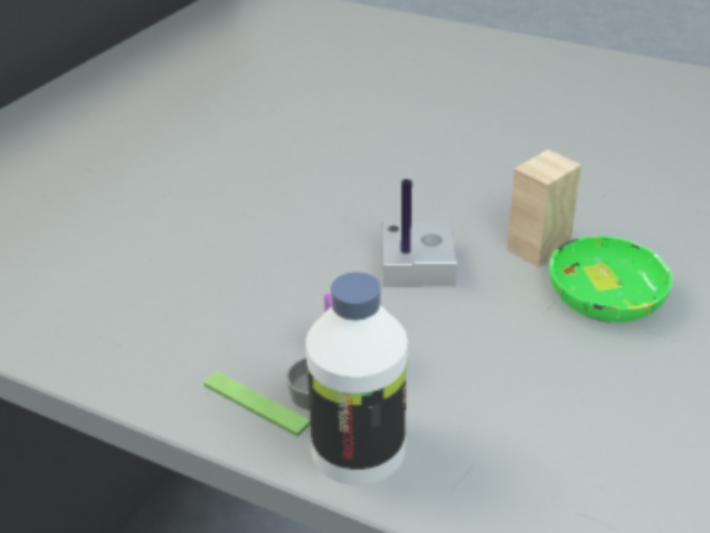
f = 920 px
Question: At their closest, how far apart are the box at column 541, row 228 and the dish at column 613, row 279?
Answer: 1.1 centimetres

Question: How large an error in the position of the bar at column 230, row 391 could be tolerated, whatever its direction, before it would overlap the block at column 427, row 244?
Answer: 15.5 centimetres

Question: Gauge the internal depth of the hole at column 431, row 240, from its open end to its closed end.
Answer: 1.1 centimetres

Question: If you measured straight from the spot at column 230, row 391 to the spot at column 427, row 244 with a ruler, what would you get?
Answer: 22.3 centimetres

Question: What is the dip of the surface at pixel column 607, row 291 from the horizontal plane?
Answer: 0 deg

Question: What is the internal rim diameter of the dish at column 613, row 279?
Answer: 9.3 centimetres

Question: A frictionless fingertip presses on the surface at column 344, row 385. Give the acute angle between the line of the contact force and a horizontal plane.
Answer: 0 deg

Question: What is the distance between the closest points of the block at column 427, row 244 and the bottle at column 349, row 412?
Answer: 14.3 centimetres

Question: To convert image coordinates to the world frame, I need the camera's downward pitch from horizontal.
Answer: 37 deg

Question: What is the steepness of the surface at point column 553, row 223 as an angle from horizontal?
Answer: 90 deg

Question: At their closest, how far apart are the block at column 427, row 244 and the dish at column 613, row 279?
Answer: 7.6 centimetres

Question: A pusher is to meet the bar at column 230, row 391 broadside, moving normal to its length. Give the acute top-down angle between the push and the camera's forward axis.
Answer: 35 deg

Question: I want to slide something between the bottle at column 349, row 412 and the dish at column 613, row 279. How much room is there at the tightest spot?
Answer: 18.1 centimetres

